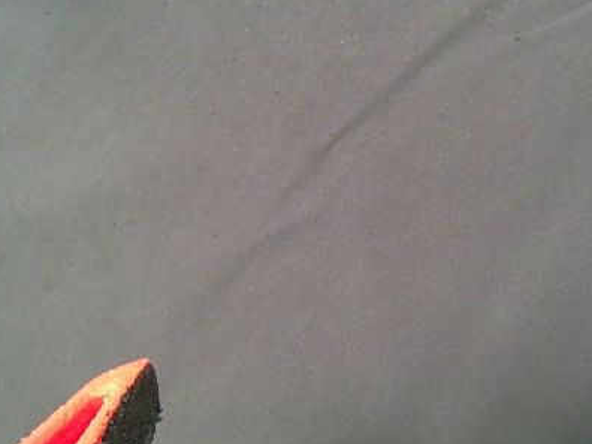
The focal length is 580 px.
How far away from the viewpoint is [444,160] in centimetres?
19.0

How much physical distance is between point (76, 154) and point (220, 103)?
0.185 feet

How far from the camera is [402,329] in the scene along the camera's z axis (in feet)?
0.62

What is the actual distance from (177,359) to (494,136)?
0.434 feet

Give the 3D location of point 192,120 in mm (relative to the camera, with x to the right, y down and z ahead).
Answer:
(-36, -36, 209)

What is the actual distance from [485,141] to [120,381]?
0.468 feet

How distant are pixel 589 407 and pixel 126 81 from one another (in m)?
0.19

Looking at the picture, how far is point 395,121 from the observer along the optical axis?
0.19m

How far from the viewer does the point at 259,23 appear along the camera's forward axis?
207 millimetres

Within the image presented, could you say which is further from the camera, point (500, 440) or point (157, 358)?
point (157, 358)

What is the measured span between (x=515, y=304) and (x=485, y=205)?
3.4 centimetres

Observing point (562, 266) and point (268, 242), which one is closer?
point (562, 266)

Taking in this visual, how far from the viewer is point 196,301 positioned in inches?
8.01

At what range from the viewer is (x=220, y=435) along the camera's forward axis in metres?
0.20

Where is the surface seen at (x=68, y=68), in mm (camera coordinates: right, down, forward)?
(-83, -56, 220)

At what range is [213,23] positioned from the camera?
0.21 m

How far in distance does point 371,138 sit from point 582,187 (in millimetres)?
71

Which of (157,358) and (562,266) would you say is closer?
(562,266)

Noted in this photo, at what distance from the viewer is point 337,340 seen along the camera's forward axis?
0.19 m

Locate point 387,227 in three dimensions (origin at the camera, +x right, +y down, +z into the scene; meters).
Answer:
(0.031, 0.002, 0.192)

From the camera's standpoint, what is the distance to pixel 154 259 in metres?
0.21
